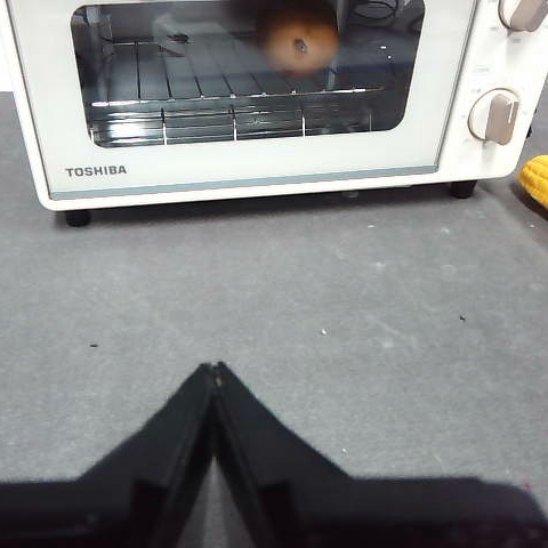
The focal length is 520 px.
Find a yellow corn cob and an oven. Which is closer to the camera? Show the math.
Yellow corn cob: at (544, 176), depth: about 40.5 cm
Oven: at (458, 85), depth: about 35.7 cm
Compare the depths: 35.7 < 40.5
Closer to the camera: oven
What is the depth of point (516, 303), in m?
0.32
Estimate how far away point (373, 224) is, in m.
0.40
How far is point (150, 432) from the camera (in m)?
0.09
